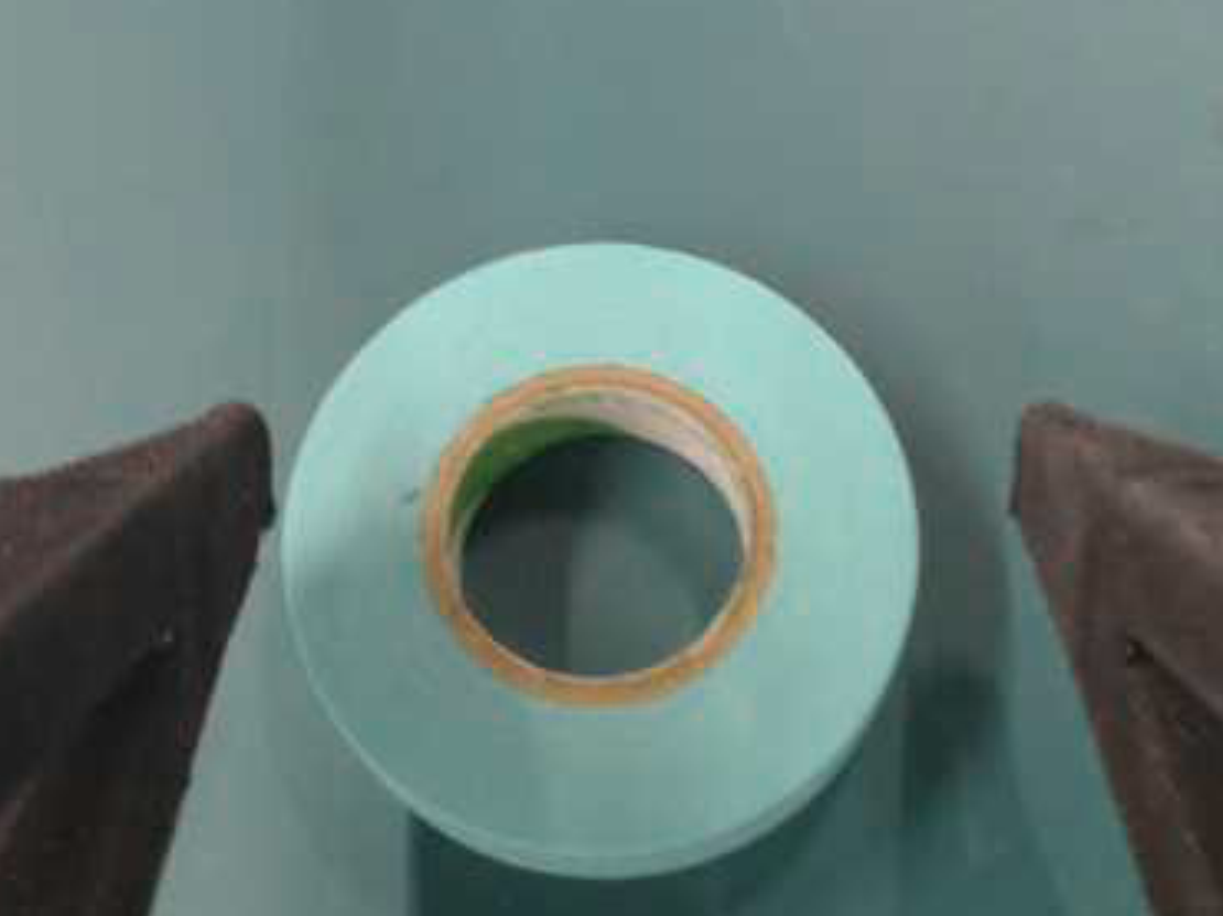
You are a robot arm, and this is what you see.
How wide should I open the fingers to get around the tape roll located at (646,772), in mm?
I'd put it at 54 millimetres.
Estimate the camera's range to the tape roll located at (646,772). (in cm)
That's 17.2 centimetres.
